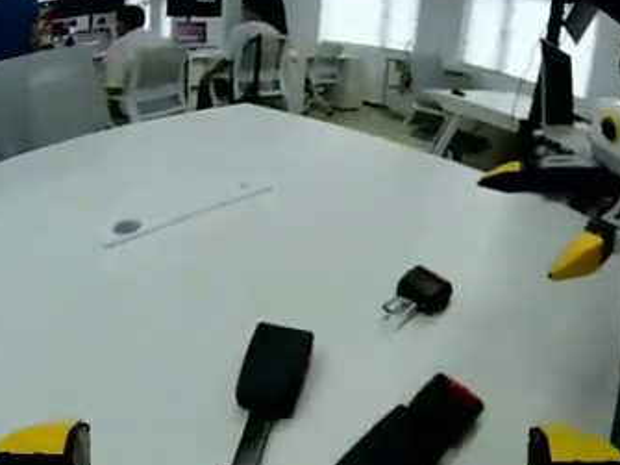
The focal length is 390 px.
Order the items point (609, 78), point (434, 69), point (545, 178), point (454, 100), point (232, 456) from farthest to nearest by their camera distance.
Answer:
point (609, 78), point (434, 69), point (454, 100), point (545, 178), point (232, 456)

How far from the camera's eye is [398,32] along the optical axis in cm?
449.2

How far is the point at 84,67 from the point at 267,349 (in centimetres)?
107.0

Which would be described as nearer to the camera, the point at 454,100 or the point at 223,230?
the point at 223,230

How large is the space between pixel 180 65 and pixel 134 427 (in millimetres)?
2714

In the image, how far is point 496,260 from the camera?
49.5cm

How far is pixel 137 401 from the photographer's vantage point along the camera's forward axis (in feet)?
0.877

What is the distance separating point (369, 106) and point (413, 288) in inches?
198.46

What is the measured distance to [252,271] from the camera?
434 millimetres

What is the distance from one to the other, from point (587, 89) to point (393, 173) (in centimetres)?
406.5

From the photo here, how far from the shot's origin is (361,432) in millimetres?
264

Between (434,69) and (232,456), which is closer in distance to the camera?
(232,456)

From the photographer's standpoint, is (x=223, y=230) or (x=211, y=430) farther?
(x=223, y=230)

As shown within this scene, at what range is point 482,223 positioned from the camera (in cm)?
59.1

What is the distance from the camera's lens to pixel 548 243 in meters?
0.549

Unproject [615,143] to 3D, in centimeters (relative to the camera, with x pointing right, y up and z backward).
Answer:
(25.8, 7.6, -25.2)

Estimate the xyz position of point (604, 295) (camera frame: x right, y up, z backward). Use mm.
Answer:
(413, -86, -433)

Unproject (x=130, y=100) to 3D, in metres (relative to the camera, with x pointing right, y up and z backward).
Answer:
(-1.175, 0.870, -2.286)

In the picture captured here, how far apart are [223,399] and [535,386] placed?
0.920 feet

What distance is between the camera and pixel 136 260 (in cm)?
43.2

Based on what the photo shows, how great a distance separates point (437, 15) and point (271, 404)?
5.009 metres

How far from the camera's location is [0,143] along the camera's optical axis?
792 millimetres

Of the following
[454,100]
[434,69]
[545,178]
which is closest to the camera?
[545,178]
